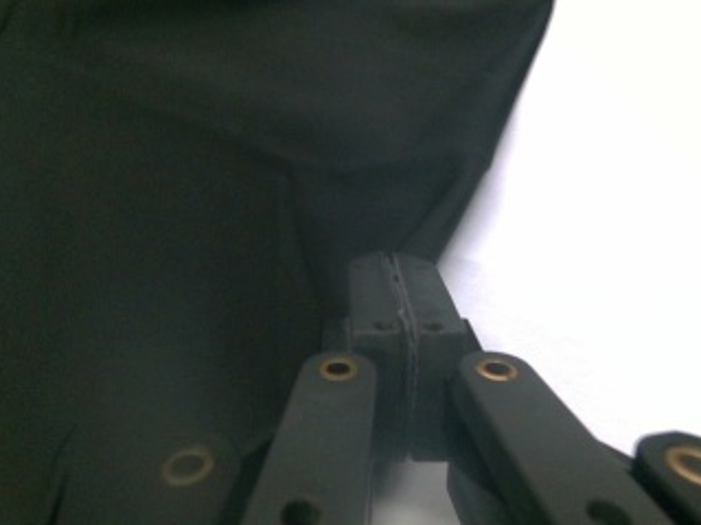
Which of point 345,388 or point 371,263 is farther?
point 371,263

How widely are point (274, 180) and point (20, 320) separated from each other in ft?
0.310

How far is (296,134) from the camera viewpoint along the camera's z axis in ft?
0.547

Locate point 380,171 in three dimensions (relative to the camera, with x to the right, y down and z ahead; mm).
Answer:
(10, -30, 160)

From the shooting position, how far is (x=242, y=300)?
15.2 cm

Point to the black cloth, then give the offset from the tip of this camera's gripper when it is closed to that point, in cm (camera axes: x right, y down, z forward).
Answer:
(101, 219), offset (-9.4, -2.1, 5.2)

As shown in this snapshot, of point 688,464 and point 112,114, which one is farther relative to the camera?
point 112,114

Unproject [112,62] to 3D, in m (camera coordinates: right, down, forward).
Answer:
(-0.091, -0.077, 0.181)

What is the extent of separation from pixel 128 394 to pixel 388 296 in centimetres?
8.9

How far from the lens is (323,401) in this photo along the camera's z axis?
0.063 metres

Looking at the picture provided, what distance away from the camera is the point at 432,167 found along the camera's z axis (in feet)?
0.501

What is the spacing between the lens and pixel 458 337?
0.076 meters

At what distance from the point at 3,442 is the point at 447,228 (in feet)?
0.452

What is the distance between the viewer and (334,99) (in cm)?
16.8

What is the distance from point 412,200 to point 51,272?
0.124 meters

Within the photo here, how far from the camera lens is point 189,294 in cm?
15.2

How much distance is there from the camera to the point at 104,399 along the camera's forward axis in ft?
0.436

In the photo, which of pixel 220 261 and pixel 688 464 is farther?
pixel 220 261
